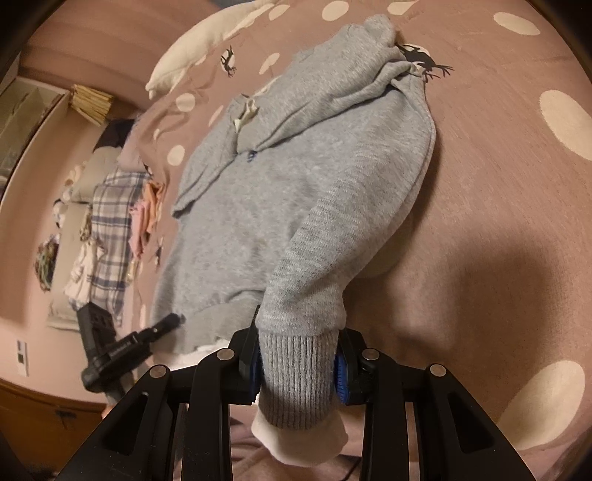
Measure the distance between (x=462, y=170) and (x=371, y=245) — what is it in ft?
0.269

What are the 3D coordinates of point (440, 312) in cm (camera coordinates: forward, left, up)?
(10.2, -7.8, -3.2)

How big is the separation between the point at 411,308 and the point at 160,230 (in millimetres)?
601

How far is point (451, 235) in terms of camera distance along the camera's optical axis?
10.7 cm

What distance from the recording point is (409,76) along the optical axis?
128 millimetres

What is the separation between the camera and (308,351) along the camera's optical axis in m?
0.081

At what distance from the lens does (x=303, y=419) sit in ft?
0.249

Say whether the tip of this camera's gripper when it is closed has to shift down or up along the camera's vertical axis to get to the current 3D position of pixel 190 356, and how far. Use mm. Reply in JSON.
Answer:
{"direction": "down", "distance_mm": 85}

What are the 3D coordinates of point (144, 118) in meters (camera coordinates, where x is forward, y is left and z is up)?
(0.858, 0.799, 0.717)

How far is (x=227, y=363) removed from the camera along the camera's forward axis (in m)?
0.075

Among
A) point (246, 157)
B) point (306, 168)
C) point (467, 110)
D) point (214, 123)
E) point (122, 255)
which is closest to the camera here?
point (467, 110)

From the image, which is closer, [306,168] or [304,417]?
[304,417]

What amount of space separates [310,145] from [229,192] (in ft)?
0.442

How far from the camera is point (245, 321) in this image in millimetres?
169

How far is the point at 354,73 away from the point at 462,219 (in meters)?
0.146

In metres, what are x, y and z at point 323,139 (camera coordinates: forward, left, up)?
(0.186, -0.025, 0.103)

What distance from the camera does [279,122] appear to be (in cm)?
23.2

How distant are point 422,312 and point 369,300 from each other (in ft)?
0.114

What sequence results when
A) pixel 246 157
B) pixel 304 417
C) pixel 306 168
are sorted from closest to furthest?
pixel 304 417 → pixel 306 168 → pixel 246 157

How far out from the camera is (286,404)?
3.01 inches

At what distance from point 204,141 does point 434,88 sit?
418mm

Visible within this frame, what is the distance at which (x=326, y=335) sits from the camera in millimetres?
85

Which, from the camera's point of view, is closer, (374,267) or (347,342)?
(347,342)

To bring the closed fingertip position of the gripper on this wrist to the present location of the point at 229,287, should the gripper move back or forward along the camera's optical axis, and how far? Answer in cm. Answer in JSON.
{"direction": "forward", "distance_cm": 7.1}

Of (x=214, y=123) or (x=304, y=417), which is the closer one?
(x=304, y=417)

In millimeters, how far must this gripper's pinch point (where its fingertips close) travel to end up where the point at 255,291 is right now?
63

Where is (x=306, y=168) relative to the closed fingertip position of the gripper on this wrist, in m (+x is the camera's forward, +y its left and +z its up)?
(0.060, -0.008, 0.110)
